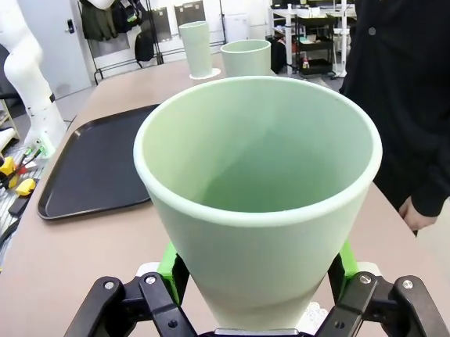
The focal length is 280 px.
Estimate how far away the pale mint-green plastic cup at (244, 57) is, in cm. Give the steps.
Real size ≈ 7.9 cm
Endpoints: (223, 58), (270, 57)
Size in pixels = sqrt((270 - 223)^2 + (58 - 57)^2) = 47 px
Depth = focal length * real size / size in pixels = 280 * 7.9 / 47 = 47.1 cm
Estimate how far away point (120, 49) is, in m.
3.731
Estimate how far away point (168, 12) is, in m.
3.607
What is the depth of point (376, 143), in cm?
7.9
